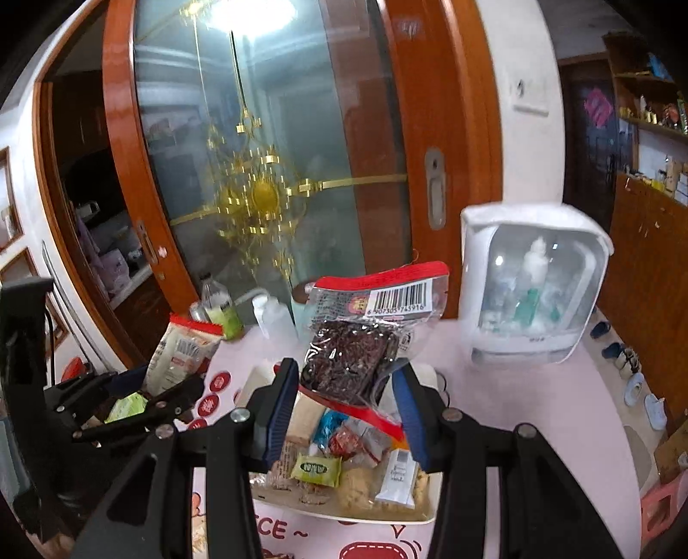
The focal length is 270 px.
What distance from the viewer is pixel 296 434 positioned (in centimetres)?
36.0

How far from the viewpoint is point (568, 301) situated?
32.5 centimetres

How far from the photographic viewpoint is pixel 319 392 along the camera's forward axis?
0.112 m

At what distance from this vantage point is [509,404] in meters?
0.373

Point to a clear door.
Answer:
(533, 284)

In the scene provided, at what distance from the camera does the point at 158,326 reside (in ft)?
4.304

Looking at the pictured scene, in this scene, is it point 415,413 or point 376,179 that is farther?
point 376,179

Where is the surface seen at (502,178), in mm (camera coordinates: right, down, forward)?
(298, -223, 397)

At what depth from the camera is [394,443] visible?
329 millimetres

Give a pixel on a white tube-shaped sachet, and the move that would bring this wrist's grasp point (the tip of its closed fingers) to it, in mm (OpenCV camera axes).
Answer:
(397, 475), offset (67, 195, 148)

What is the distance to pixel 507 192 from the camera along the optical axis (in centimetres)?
41.0

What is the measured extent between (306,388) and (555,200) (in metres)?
0.584

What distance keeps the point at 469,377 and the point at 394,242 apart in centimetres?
32.0

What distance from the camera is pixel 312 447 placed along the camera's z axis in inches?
13.92

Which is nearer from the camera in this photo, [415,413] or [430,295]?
[415,413]

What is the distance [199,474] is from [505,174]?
79.3 centimetres

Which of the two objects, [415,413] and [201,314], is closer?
[415,413]

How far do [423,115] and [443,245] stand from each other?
26.7cm

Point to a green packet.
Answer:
[315, 468]

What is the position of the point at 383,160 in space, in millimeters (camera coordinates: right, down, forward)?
(74, -262, 455)
